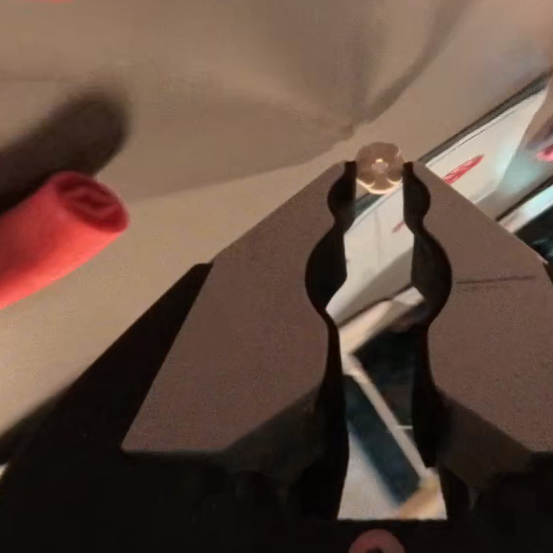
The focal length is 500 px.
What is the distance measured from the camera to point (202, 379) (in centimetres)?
8.0

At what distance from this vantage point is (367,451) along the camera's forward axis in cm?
48.9

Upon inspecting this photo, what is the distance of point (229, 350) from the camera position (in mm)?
83

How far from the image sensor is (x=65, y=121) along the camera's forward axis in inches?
3.71

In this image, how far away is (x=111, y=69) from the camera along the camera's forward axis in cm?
8.9

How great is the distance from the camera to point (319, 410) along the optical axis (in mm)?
74

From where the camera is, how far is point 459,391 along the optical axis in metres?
0.070

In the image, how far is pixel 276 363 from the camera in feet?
0.262

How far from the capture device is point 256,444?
71 millimetres
